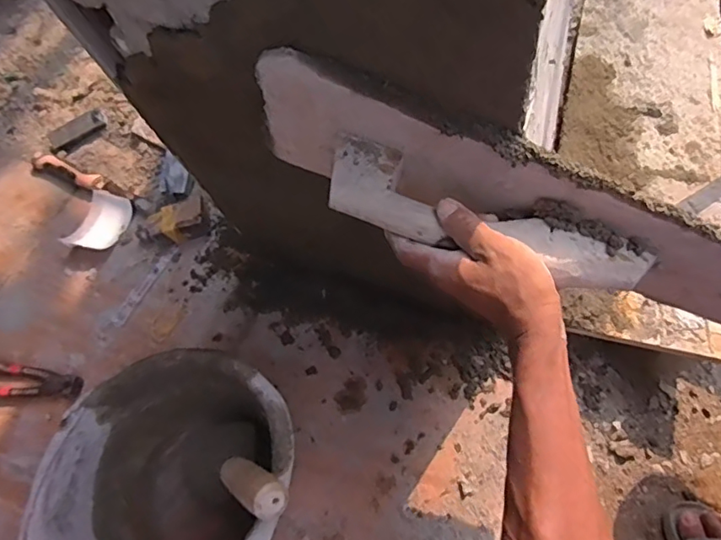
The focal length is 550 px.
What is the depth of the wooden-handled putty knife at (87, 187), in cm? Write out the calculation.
Edges: (31, 168), (135, 214)
Real size across the line of sight ~ 18.1 cm
Size in the image = sqrt((135 - 31)**2 + (214 - 168)**2) = 114 px
Depth = focal length * real size / size in the image = 550 * 18.1 / 114 = 87.3 cm
